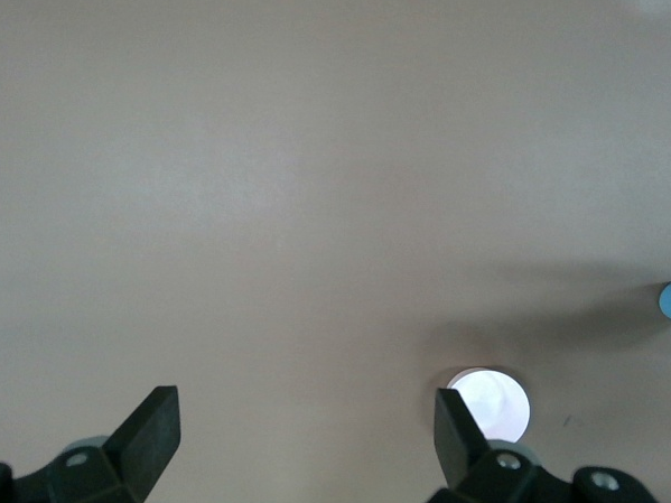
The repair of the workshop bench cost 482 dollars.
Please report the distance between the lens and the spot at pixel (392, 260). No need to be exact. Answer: That's 0.63m.
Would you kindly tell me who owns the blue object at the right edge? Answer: Can't tell from the photo.
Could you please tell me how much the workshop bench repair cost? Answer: 482 dollars
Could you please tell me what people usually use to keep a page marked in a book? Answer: A bookmark
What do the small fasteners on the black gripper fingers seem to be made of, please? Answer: Metal, it seems.
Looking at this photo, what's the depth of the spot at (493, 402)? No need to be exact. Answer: It's about 0.64m away.
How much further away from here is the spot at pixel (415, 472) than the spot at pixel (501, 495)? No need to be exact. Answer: Something like 0.56m.
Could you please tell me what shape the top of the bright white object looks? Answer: The top of the white object looks round.
